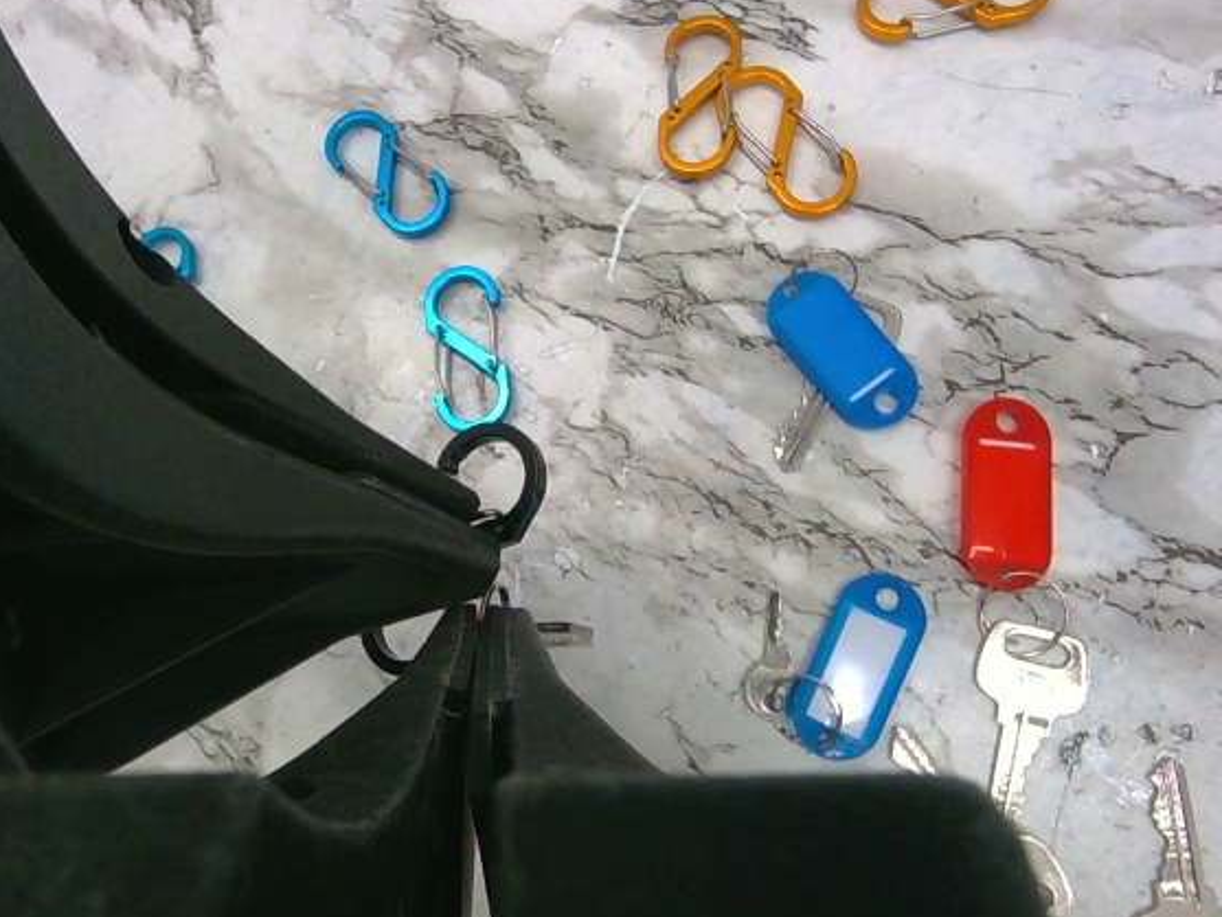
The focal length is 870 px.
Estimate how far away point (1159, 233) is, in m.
0.22
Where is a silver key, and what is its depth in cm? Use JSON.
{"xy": [799, 428], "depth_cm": 23.1}
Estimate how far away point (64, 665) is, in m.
0.11
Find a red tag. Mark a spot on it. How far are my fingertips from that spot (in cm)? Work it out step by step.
Where the fingertips would meet: at (484, 621), depth ≈ 14.9 cm
Red tag: at (1005, 538), depth ≈ 21.0 cm
Ahead = object depth - fingertip depth = 21.0 - 14.9 = 6.1 cm
Right of the fingertips ≈ 12.5 cm
Down from the fingertips ≈ -1.3 cm
Total distance = √(ahead² + right² + down²) = √(6.1² + 12.5² + (-1.3)²) = 14.0 cm
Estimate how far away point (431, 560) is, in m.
0.14
